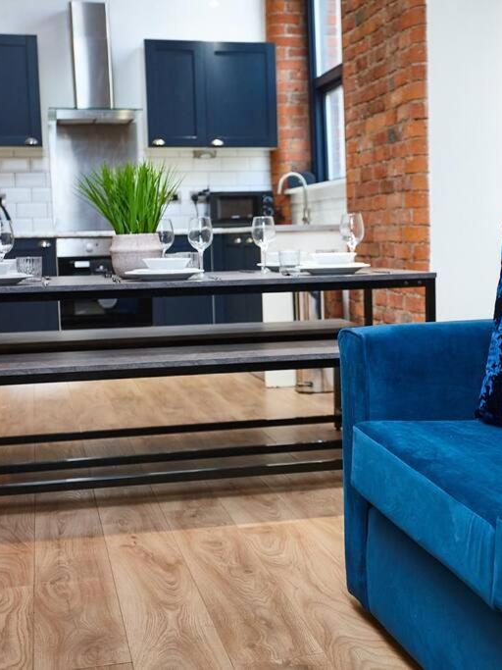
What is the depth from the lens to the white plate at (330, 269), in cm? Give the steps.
Edges: (300, 271), (368, 267)
Physical size across the view ≈ 23.0 cm
Apparent size = √((368 - 300)² + (271 - 267)²) = 68 px
Focal length ≈ 1000 px
Depth = focal length × physical size / apparent size = 1000 × 23.0 / 68 = 338.2 cm
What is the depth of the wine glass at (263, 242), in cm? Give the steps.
Edges: (262, 215), (262, 272)
Physical size across the view ≈ 19.8 cm
Apparent size = 272 - 215 = 57 px
Depth = focal length × physical size / apparent size = 1000 × 19.8 / 57 = 347.4 cm
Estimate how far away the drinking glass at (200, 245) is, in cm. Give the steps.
Edges: (203, 216), (203, 273)
Physical size across the view ≈ 19.2 cm
Apparent size = 273 - 216 = 57 px
Depth = focal length × physical size / apparent size = 1000 × 19.2 / 57 = 336.8 cm
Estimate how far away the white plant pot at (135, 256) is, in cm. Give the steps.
Edges: (109, 252), (162, 252)
Physical size across the view ≈ 17.7 cm
Apparent size = 162 - 109 = 53 px
Depth = focal length × physical size / apparent size = 1000 × 17.7 / 53 = 334.0 cm
